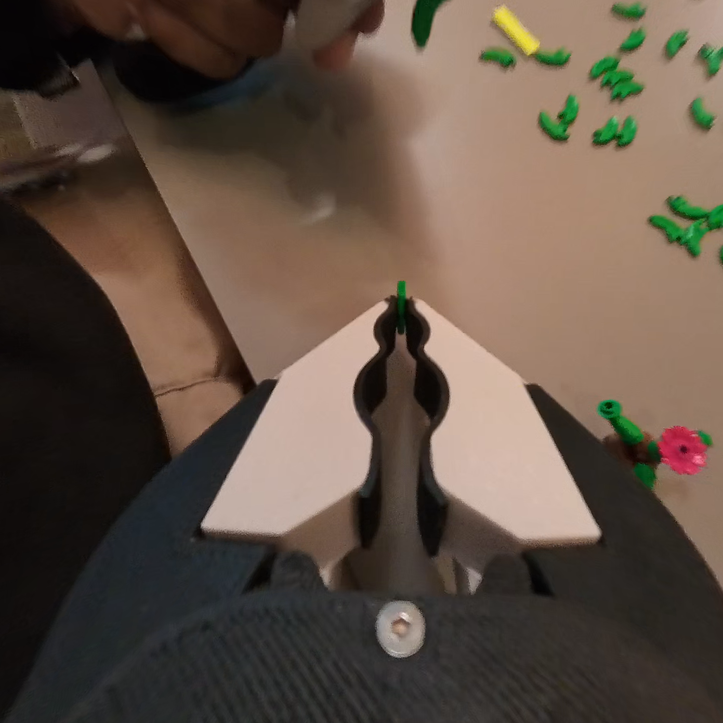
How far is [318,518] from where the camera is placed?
0.069 meters

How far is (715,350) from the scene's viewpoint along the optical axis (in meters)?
0.166

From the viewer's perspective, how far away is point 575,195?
186 millimetres

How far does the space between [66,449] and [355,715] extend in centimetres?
13.4

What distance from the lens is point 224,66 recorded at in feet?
0.589

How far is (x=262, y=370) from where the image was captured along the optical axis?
174 millimetres

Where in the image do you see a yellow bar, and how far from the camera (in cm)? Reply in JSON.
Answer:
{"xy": [514, 30], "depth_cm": 20.4}

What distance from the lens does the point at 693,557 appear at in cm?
5.8

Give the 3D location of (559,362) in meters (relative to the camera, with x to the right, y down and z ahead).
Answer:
(0.085, 0.000, 0.169)

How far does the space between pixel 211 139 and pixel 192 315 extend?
3.29 inches

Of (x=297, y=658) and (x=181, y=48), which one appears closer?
(x=297, y=658)

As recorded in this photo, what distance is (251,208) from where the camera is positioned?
0.627 ft

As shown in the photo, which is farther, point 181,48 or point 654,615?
point 181,48

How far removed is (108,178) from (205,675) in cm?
24.7

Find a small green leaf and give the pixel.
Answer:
(401, 292)

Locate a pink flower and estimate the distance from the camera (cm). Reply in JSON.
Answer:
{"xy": [684, 450], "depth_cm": 12.6}

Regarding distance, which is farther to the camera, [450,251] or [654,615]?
[450,251]

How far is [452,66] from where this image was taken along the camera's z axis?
0.205 meters

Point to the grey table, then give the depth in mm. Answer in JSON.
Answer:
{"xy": [525, 272], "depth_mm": 179}

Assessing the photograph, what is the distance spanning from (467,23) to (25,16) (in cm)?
20.2

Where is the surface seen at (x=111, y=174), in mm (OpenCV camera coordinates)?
(-127, -99, 228)
